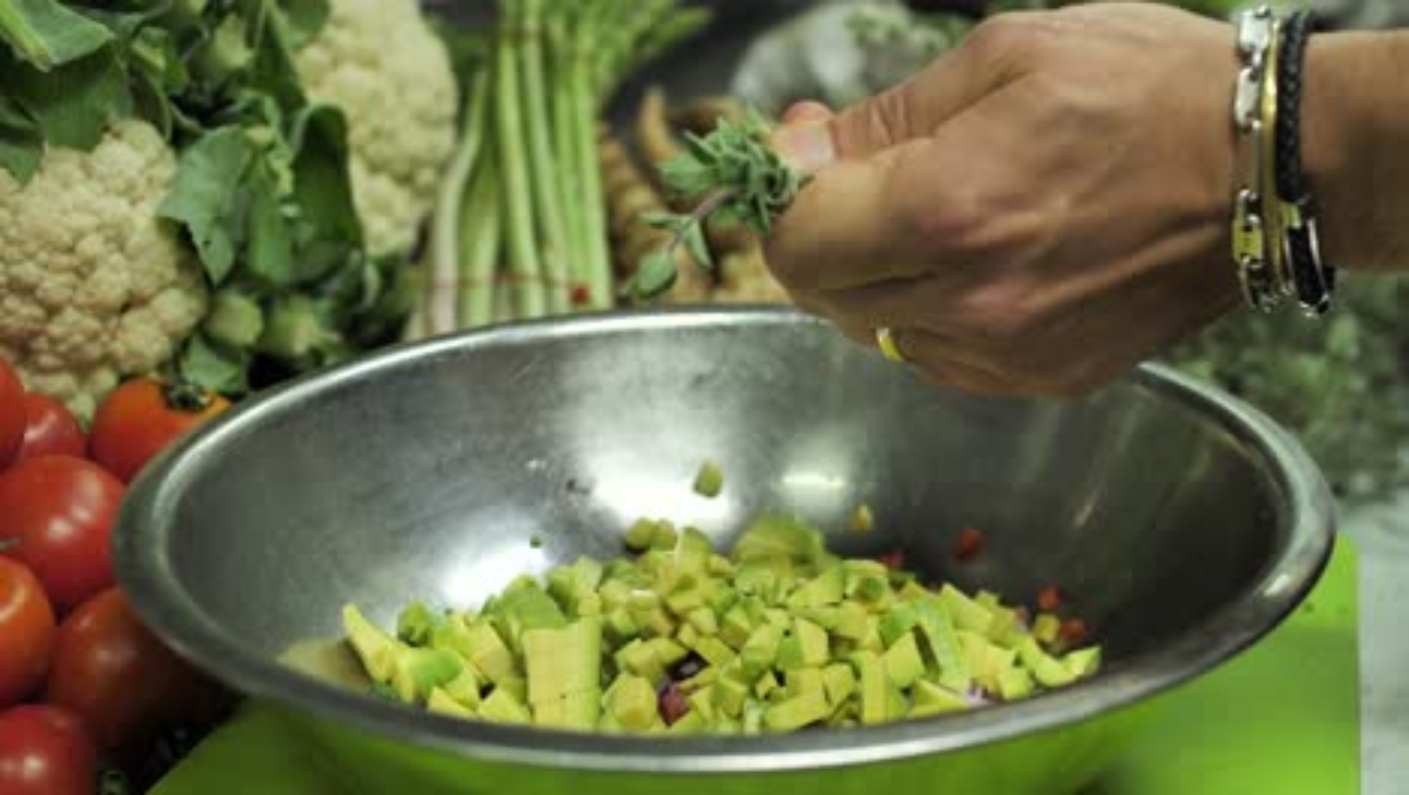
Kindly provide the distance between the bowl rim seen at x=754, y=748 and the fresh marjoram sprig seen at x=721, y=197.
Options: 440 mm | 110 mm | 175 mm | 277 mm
175 mm
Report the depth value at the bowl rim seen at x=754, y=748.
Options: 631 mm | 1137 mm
631 mm
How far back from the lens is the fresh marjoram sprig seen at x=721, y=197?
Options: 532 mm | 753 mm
753 mm
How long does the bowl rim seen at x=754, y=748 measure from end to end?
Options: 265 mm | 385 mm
265 mm
